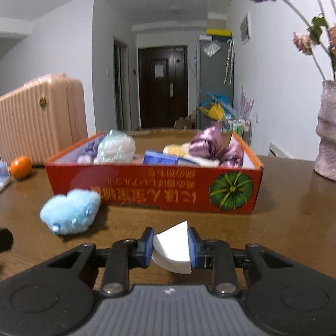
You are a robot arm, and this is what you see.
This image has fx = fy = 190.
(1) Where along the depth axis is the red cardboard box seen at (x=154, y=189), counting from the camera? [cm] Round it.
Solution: 25
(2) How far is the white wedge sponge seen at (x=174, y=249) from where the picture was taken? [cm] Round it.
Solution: 12
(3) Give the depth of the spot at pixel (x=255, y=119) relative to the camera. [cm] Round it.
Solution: 168
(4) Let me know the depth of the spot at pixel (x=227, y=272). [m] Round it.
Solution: 0.06
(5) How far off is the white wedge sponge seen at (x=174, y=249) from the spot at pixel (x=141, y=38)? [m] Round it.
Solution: 5.01
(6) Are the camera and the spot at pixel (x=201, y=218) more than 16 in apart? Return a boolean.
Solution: False
